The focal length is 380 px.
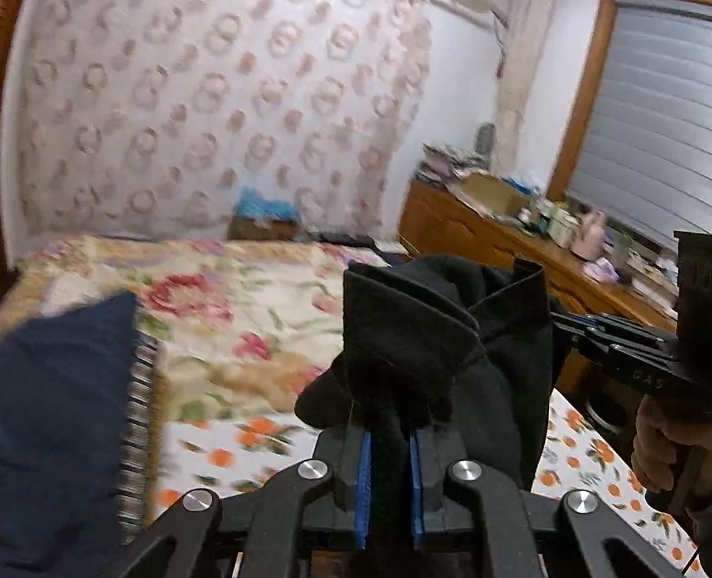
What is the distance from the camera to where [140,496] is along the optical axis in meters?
0.19

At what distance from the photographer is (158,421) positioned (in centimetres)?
27.4

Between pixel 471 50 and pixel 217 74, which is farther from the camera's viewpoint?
pixel 471 50

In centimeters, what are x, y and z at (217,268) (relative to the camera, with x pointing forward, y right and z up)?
(115.6, -44.5, 6.9)

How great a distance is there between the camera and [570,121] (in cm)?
163.0

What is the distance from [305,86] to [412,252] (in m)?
1.16

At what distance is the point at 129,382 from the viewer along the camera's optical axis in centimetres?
22.8

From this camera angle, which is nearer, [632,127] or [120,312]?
[120,312]

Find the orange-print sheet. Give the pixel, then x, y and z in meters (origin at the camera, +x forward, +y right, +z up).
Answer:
(595, 458), at (0.376, 0.304, -0.217)

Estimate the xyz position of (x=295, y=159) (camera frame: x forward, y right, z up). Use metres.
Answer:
(1.932, -0.336, 0.696)

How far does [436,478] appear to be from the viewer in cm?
7.6

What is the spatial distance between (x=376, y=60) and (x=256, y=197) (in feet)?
3.25

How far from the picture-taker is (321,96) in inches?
71.15

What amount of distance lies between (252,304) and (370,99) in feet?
4.70

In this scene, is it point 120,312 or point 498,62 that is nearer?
point 120,312

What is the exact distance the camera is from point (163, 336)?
80.6 centimetres

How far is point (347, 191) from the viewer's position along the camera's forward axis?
2.12 metres

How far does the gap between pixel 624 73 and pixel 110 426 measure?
2.24 meters
